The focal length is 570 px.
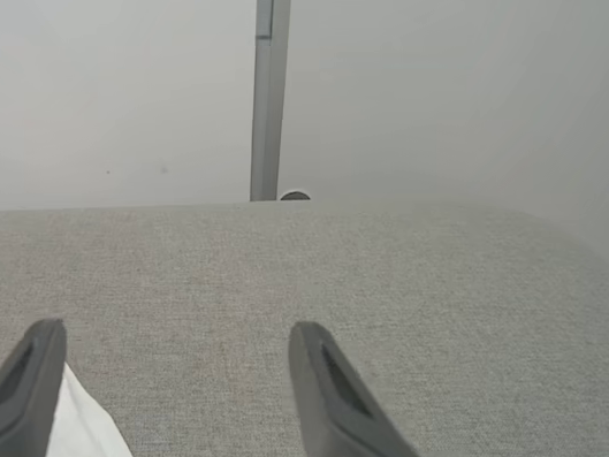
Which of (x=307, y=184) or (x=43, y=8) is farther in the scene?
(x=307, y=184)

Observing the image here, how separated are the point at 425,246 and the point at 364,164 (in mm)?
306

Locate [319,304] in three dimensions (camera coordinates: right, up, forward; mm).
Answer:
(7, -43, 327)

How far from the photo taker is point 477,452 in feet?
0.827

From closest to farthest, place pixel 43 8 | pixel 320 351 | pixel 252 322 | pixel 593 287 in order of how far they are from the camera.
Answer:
pixel 320 351 → pixel 252 322 → pixel 593 287 → pixel 43 8

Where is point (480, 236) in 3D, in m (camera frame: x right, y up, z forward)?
(0.120, -0.006, 0.435)

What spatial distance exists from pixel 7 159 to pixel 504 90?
1.811ft

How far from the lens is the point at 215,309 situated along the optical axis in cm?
30.9

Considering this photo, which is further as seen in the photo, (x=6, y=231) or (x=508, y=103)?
(x=508, y=103)

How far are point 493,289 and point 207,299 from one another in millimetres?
172

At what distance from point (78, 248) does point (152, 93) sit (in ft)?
0.894

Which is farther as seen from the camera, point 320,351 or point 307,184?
point 307,184

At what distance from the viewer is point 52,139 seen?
22.29 inches

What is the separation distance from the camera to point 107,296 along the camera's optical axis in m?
0.304

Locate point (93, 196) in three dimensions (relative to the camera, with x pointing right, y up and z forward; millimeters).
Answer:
(-235, 36, 608)

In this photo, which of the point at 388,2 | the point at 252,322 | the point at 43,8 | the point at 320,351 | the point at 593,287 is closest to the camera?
the point at 320,351

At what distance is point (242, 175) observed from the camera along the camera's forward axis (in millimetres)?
644

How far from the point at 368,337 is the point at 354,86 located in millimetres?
403

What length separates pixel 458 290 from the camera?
14.21 inches

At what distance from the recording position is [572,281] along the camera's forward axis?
0.396m

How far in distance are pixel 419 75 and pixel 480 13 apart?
3.23 inches

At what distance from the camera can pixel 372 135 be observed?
2.245 ft

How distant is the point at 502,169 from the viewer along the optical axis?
74.1cm
